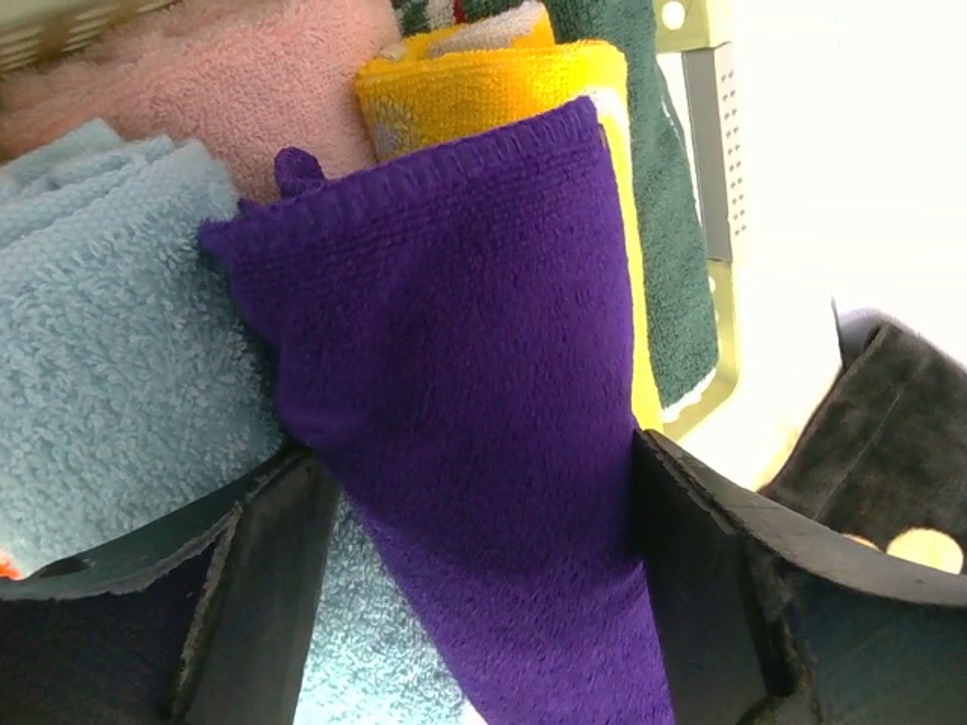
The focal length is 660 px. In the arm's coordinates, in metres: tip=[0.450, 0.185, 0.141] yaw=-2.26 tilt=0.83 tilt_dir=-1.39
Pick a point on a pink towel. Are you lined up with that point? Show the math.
Pink towel: at (224, 71)
Spot straight below the gripper: (482, 447)
Gap right in the picture ≈ -0.038 m
Gap up in the picture ≈ 0.082 m
Picture right, in the arm's axes = (cos(yaw), sin(yaw)) = (cos(-2.26), sin(-2.26)) = (-0.636, -0.772)
Picture up, in the arm's axes = (-sin(yaw), cos(yaw)) = (0.772, -0.636)
Move = gap right × picture right + gap up × picture up = -0.038 × (-0.636, -0.772) + 0.082 × (0.772, -0.636) = (0.087, -0.023) m
Goal = tip + move = (0.450, 0.185) + (0.087, -0.023) = (0.537, 0.162) m
Length of the move = √(0.087² + (-0.023)²) = 0.090 m
Lined up (within 0.02 m)? 0.090 ≥ 0.02, so no
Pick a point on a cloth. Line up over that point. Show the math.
Cloth: at (473, 76)
Spot straight below the gripper: (482, 447)
Gap right in the picture ≈ 0.009 m
Gap up in the picture ≈ 0.082 m
Picture right, in the arm's axes = (cos(yaw), sin(yaw)) = (cos(-2.26), sin(-2.26)) = (-0.636, -0.772)
Picture up, in the arm's axes = (-sin(yaw), cos(yaw)) = (0.772, -0.636)
Move = gap right × picture right + gap up × picture up = 0.009 × (-0.636, -0.772) + 0.082 × (0.772, -0.636) = (0.058, -0.059) m
Goal = tip + move = (0.450, 0.185) + (0.058, -0.059) = (0.508, 0.126) m
Length of the move = √(0.058² + (-0.059)²) = 0.083 m
Already lined up (within 0.02 m)? 0.083 ≥ 0.02, so no
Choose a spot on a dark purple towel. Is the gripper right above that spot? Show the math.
Dark purple towel: at (432, 287)
Spot straight below the gripper: (482, 447)
Gap right in the picture ≈ -0.027 m
Gap up in the picture ≈ 0.042 m
Picture right, in the arm's axes = (cos(yaw), sin(yaw)) = (cos(-2.26), sin(-2.26)) = (-0.636, -0.772)
Picture up, in the arm's axes = (-sin(yaw), cos(yaw)) = (0.772, -0.636)
Move = gap right × picture right + gap up × picture up = -0.027 × (-0.636, -0.772) + 0.042 × (0.772, -0.636) = (0.050, -0.006) m
Goal = tip + move = (0.450, 0.185) + (0.050, -0.006) = (0.500, 0.179) m
Length of the move = √(0.050² + (-0.006)²) = 0.050 m
Lined up (within 0.02 m)? 0.050 ≥ 0.02, so no
